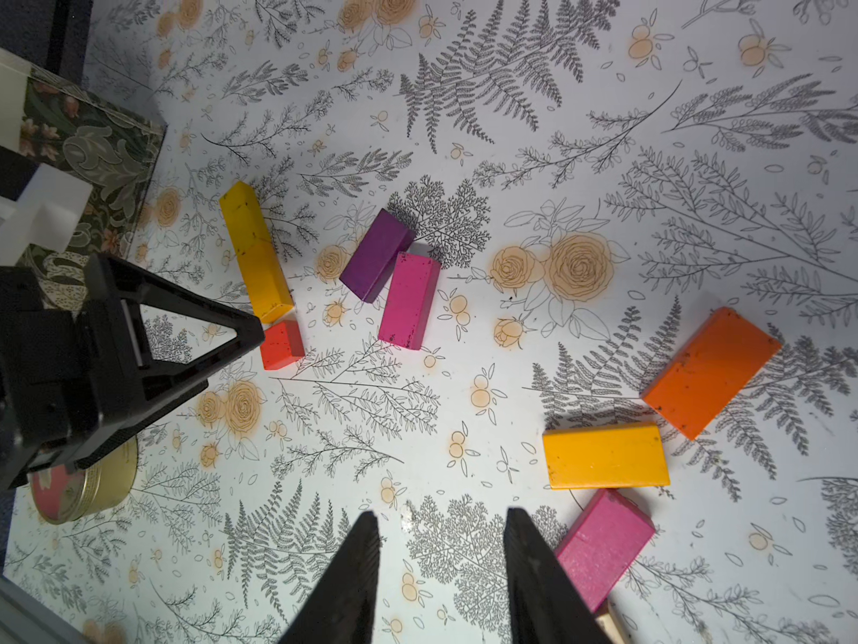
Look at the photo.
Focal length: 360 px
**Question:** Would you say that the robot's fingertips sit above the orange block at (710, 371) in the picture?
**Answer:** No.

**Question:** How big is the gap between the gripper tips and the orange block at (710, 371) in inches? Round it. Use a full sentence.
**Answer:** From the fingertips, the distance to the orange block at (710, 371) comes to 7 inches.

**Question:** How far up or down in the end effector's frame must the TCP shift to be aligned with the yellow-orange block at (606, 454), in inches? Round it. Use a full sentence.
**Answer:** For the arm to point straight at the yellow-orange block at (606, 454), its up/down shift in the gripper frame is 2 inches down.

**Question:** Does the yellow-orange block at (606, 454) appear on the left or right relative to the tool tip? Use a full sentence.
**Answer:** With the gripper as reference, the yellow-orange block at (606, 454) sits to the right.

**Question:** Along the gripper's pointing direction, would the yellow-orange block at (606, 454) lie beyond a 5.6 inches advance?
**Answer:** No.

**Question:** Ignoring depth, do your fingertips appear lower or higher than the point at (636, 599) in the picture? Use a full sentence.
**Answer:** The fingertips are higher in the picture.

